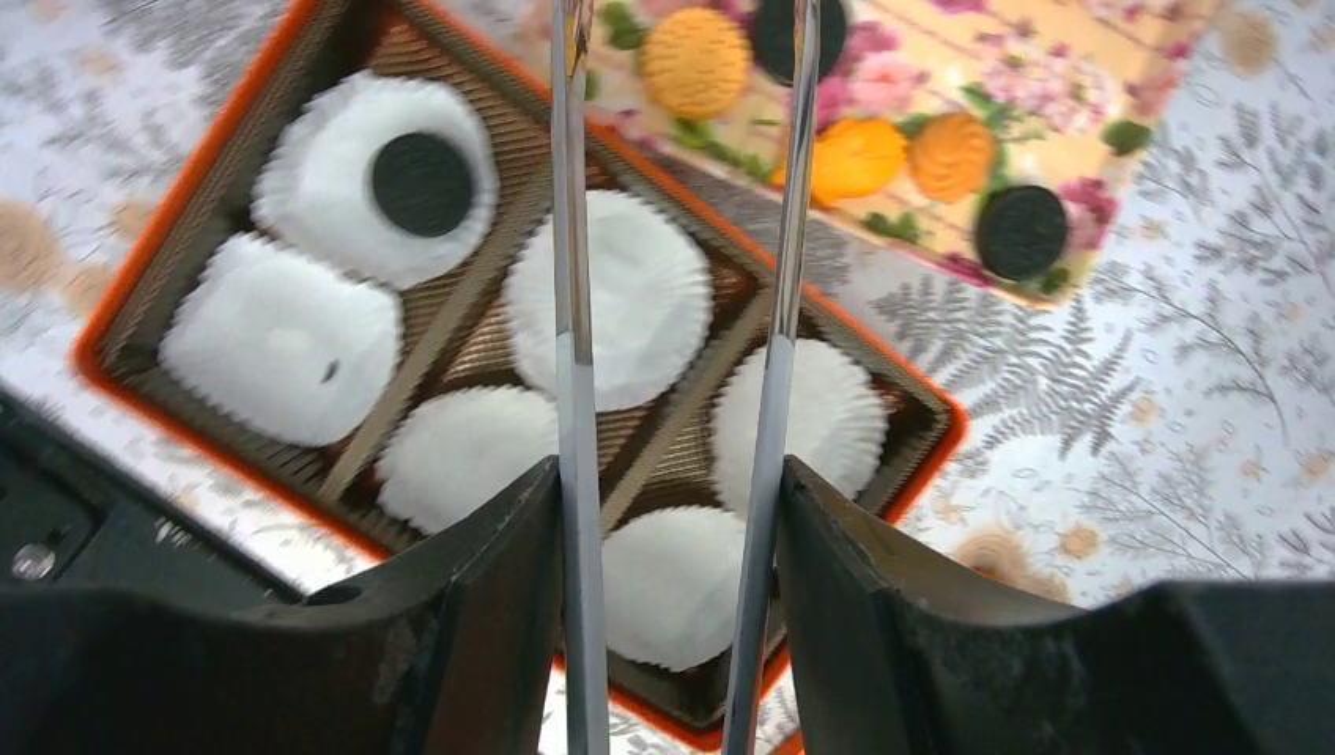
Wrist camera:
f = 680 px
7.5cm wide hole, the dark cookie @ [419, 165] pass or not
yep

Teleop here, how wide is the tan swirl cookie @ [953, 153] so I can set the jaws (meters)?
0.04m

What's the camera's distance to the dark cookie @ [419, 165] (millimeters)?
300mm

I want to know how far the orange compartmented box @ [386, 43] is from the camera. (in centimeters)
29cm

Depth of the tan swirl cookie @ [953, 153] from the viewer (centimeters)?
32cm

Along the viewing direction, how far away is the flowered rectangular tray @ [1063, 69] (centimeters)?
33cm

